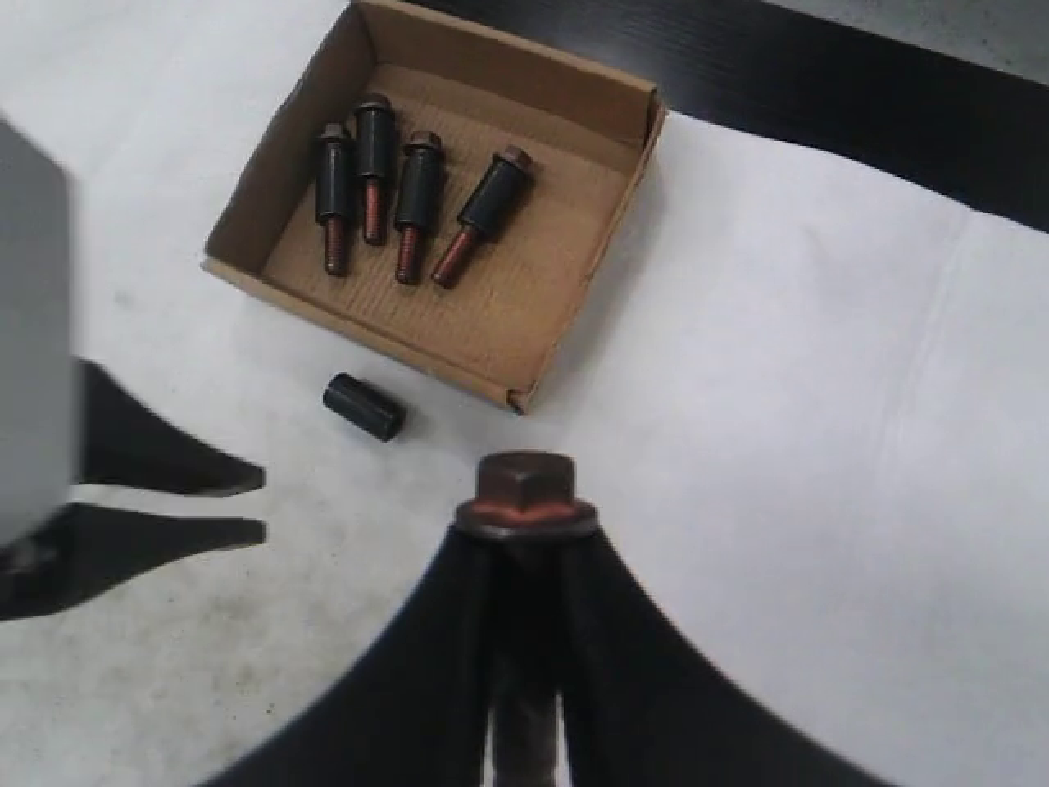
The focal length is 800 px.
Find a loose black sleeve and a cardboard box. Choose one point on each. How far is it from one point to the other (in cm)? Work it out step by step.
Loose black sleeve: at (361, 407), depth ≈ 35.2 cm
Cardboard box: at (361, 327), depth ≈ 33.9 cm
Gap in the image plane ≈ 3.5 cm
Depth gap = 35.2 − 33.9 = 1.3 cm
Distance = √(gap in the image plane² + depth gap²) = √(3.5² + 1.3²) = 3.7 cm
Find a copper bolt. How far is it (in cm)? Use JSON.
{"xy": [525, 494], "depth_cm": 10.6}
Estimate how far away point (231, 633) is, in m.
0.346
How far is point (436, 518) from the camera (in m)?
0.351
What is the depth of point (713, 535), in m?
0.336
